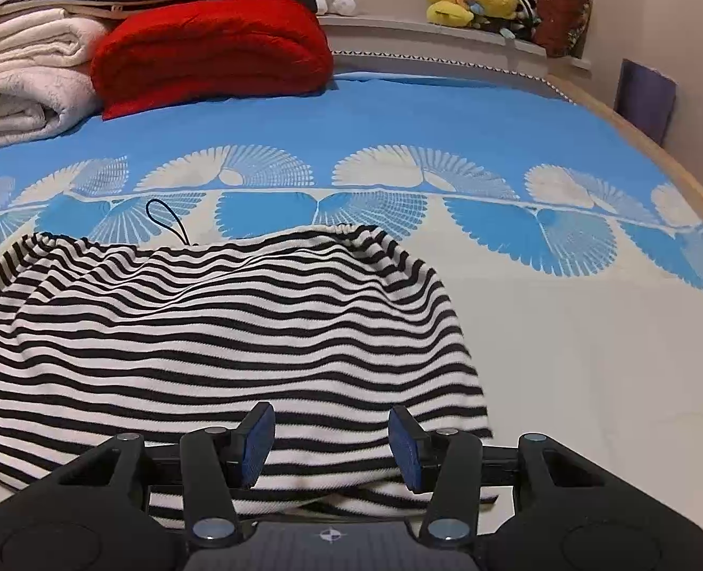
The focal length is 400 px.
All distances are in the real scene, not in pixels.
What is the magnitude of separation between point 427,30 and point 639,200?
3.099ft

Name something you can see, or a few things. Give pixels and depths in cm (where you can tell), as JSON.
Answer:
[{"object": "blue-and-cream bedspread", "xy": [575, 335], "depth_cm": 36.8}, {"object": "black-and-white striped garment", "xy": [208, 346]}]

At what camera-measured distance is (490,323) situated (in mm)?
374

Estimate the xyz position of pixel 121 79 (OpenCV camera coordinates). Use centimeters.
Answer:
(-53.9, -51.0, 75.2)

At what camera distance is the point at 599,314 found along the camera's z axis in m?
0.392

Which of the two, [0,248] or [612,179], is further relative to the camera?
[612,179]

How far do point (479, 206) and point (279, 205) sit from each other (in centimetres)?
27.2

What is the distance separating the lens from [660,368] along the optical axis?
1.117ft

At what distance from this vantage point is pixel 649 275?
0.454m

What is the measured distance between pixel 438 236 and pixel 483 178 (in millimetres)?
194

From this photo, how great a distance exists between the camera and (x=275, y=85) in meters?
0.839

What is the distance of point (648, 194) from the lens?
0.641 m

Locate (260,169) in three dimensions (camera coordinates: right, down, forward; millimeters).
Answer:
(-135, -177, 578)

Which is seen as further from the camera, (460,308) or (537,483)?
(460,308)

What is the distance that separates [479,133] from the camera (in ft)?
2.430

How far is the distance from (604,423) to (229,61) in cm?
93.4

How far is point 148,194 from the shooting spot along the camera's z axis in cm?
52.6

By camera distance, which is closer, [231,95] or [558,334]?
[558,334]
